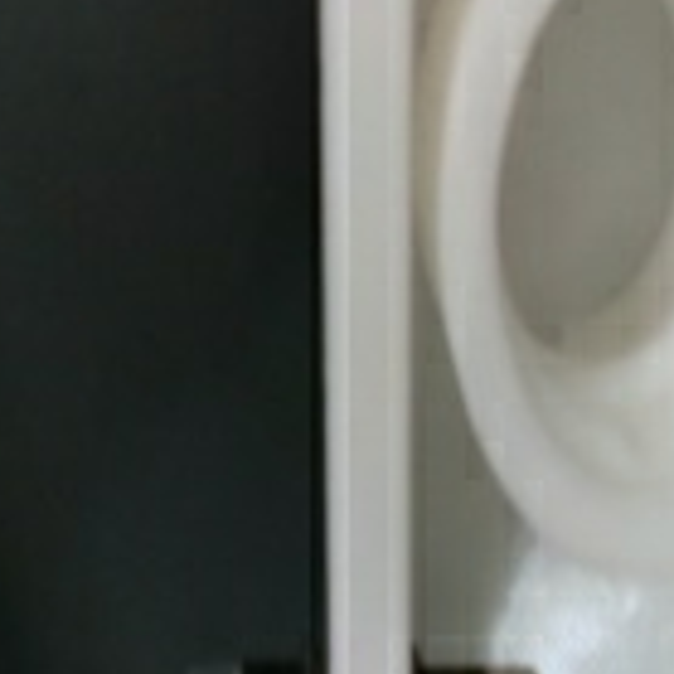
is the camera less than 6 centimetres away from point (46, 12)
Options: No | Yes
No
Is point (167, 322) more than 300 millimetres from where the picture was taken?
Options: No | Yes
No
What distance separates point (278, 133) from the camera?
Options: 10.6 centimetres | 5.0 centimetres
10.6 centimetres
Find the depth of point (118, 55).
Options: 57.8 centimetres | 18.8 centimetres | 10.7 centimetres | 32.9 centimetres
10.7 centimetres
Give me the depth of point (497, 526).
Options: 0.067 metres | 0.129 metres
0.129 metres
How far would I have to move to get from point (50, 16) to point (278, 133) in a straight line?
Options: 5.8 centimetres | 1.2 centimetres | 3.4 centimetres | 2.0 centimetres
3.4 centimetres
